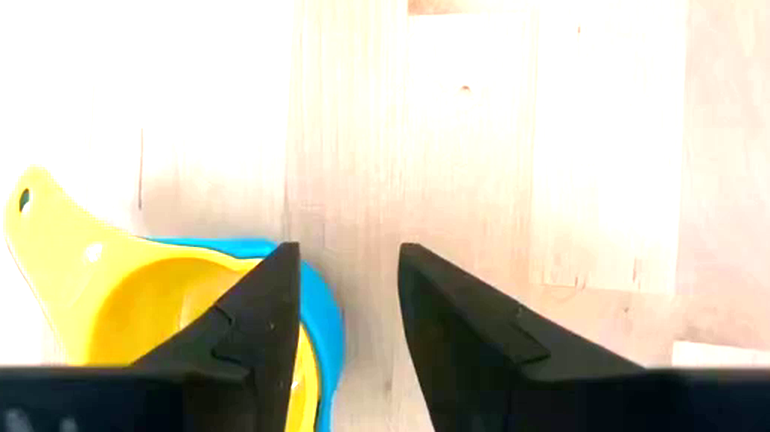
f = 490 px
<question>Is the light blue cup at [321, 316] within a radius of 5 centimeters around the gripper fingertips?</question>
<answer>no</answer>
